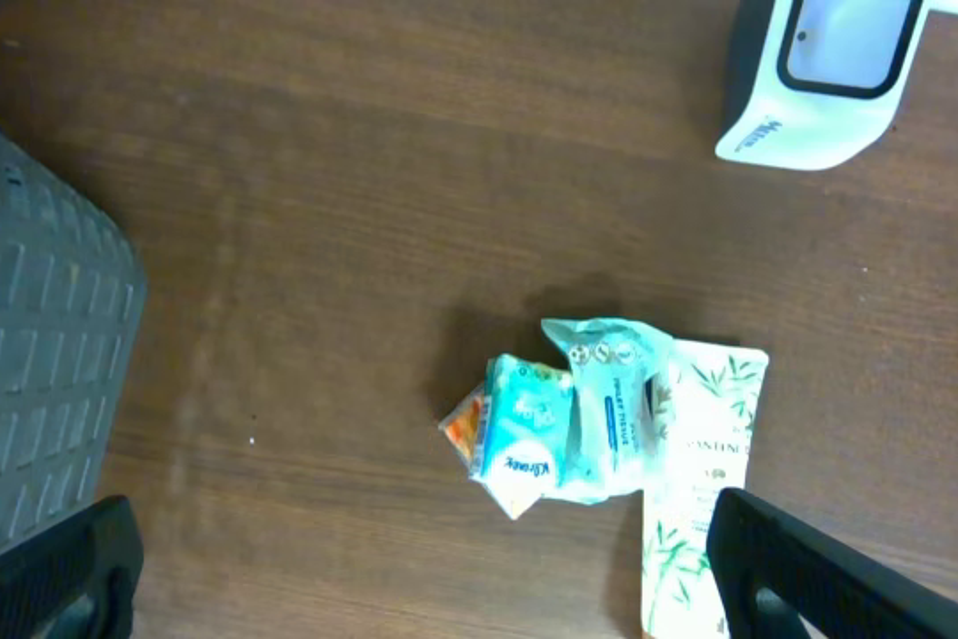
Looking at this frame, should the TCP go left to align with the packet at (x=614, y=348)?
nope

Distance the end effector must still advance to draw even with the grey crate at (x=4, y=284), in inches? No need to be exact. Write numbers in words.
six inches

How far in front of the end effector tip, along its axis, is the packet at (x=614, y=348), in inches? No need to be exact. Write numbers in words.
nine inches

